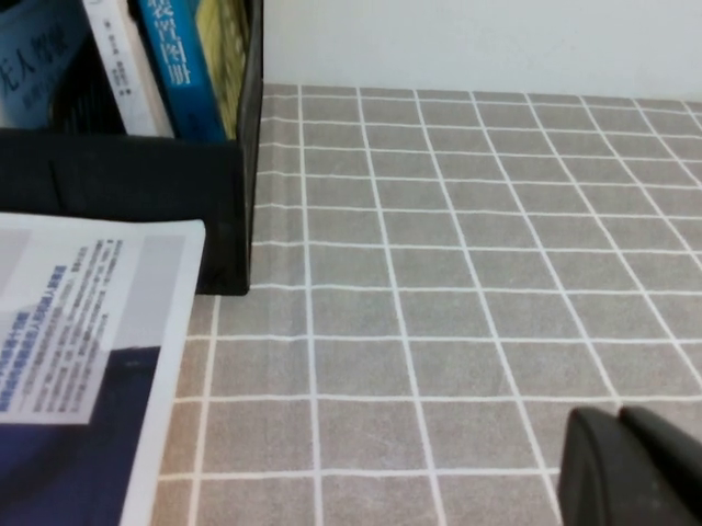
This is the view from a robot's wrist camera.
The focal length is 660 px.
### From where this photo was taken, how far away is the surface at 72,233? Report lengths in m. No need to be exact.
0.31 m

### Which lies at a shorter distance from the camera: the surface at 238,457 or the surface at 271,149?
the surface at 238,457

### Can you tell me whether the surface at 193,182 or the surface at 562,259 is closer to the camera?
the surface at 193,182

### depth of the surface at 462,507
Report lengths in m. No need to be exact.
0.28 m

